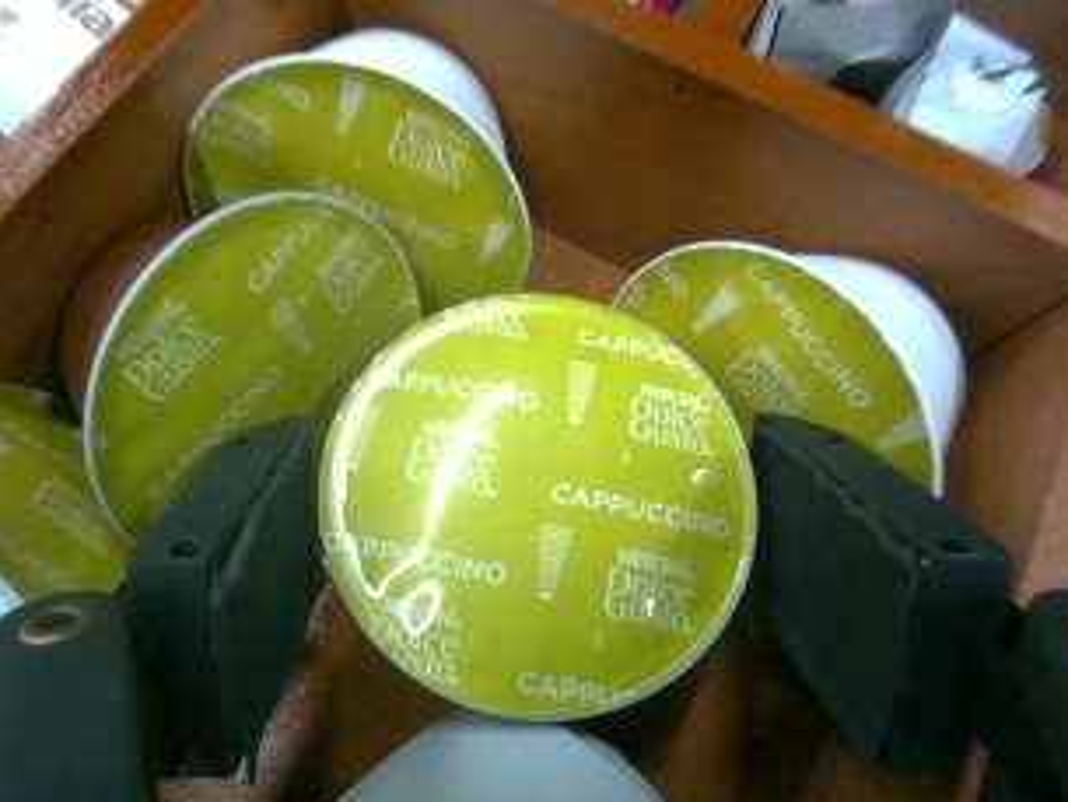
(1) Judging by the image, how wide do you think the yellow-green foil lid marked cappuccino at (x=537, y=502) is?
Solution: 4.7 cm
